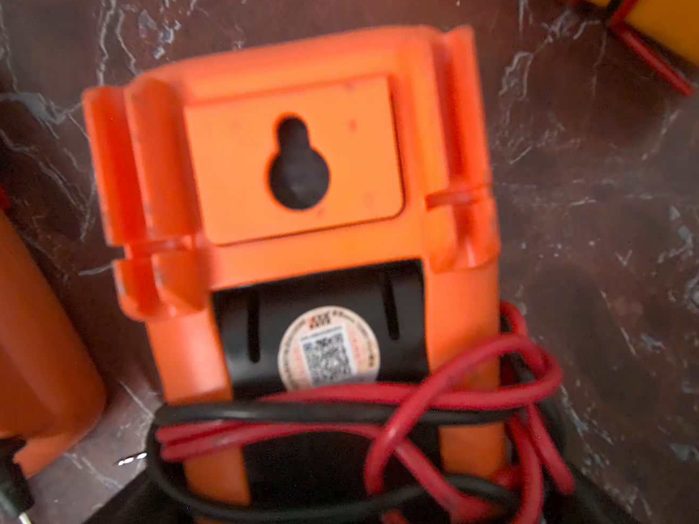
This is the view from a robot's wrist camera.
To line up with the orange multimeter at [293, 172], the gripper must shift left.
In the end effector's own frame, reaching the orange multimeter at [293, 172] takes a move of 1.3 cm left, 7.2 cm up and 0.7 cm forward.
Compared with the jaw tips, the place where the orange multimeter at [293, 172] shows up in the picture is higher.
